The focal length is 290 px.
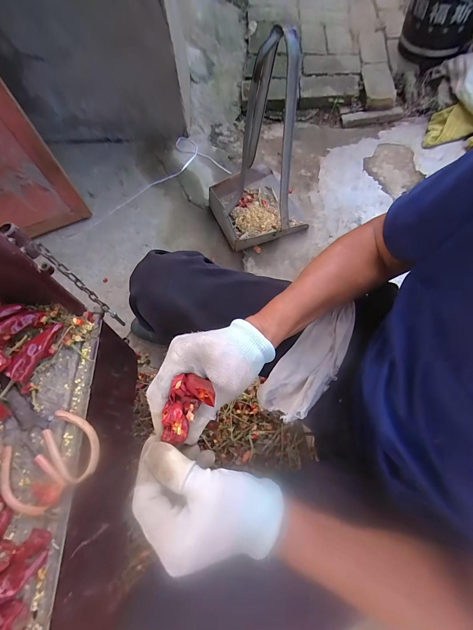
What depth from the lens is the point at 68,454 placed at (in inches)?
14.29

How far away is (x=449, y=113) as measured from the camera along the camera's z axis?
1.019 meters

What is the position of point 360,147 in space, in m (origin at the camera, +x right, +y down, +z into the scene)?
(0.466, -0.629, 1.078)

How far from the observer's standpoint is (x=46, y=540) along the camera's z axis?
0.318 meters

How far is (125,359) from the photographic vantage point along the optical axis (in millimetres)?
564

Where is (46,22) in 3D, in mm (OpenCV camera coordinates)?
(-539, -830, 816)

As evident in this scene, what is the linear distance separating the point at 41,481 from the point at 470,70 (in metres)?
1.563

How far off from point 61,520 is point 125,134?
1.230m

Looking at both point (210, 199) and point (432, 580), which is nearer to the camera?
point (432, 580)

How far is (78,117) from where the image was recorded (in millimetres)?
1073

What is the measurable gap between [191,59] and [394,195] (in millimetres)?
989

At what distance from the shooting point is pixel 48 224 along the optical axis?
37.04 inches

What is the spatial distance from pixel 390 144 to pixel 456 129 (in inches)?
7.78

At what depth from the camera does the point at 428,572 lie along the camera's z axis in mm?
258

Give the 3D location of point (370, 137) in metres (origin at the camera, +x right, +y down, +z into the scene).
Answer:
(0.512, -0.677, 1.096)

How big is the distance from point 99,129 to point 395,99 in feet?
3.696

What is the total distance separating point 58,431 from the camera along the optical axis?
0.371 metres

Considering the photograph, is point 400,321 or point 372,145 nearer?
point 400,321

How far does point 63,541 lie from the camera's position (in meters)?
0.334

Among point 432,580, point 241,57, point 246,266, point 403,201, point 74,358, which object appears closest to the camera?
point 432,580

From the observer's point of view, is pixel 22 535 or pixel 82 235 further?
pixel 82 235

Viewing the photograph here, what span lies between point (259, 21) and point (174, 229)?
1.107m

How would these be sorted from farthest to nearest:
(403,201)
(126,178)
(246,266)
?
(126,178) > (246,266) > (403,201)
